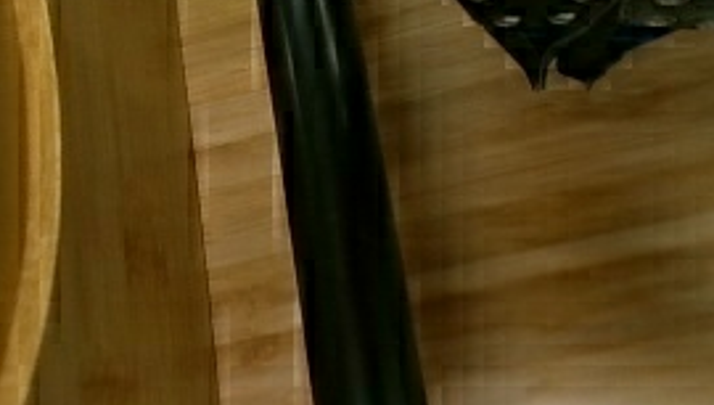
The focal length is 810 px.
The estimated distance from the spot at pixel (199,173) to the black bar at (350,250) is 3.8in.
The estimated distance from the spot at pixel (54,334) to the spot at pixel (371,311) is 2.3in.
Between the spot at pixel (273,276) and the black bar at (350,250), the object deeper in the scene is the spot at pixel (273,276).
From the viewpoint of this photo, the spot at pixel (371,311) is 6.2in away.
The range from the camera to the spot at pixel (54,334) is 5.8in.
